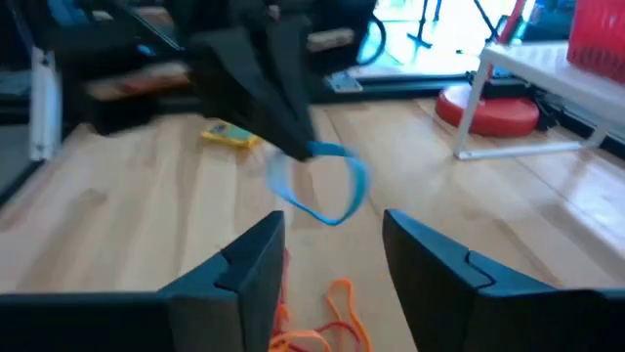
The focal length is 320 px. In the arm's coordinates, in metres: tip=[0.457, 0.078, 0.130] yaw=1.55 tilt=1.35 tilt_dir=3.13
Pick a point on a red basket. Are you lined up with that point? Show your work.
Red basket: pixel (598, 33)
Spot straight below the gripper: below the image
Gap right in the image ≈ 0.220 m
Gap up in the image ≈ 0.191 m
Image right, in the arm's axes = (cos(yaw), sin(yaw)) = (cos(1.55), sin(1.55)) = (0.021, 1.000)
Image up, in the arm's axes = (-sin(yaw), cos(yaw)) = (-1.000, 0.021)
Move = gap right × image right + gap up × image up = 0.220 × (0.021, 1.000) + 0.191 × (-1.000, 0.021) = (-0.186, 0.224) m
Target = tip + move = (0.457, 0.078) + (-0.186, 0.224) = (0.271, 0.302) m
Distance to move = √((-0.186)² + 0.224²) = 0.291 m
Lined up (within 0.02 m)? 0.291 ≥ 0.02, so no
